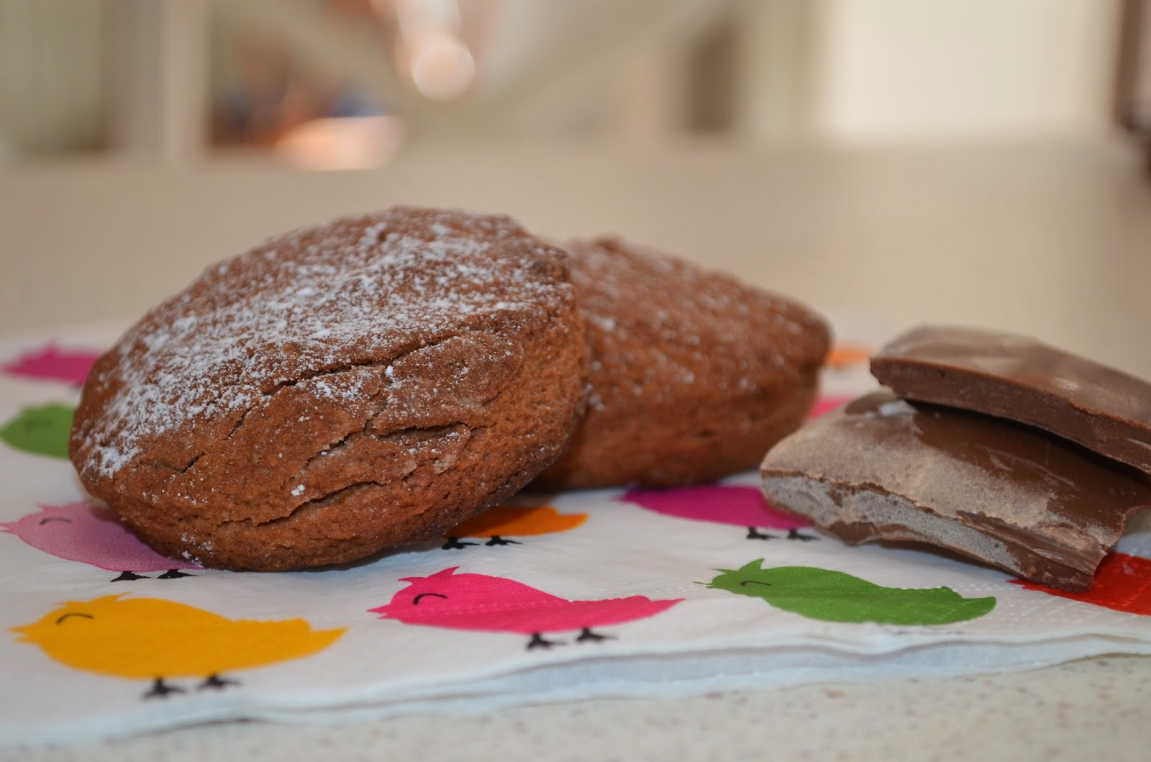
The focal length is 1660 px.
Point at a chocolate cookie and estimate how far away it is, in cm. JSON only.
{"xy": [337, 391], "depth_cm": 20.6}
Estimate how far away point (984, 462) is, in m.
0.214
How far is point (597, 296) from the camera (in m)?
0.248
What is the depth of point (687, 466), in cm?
24.6
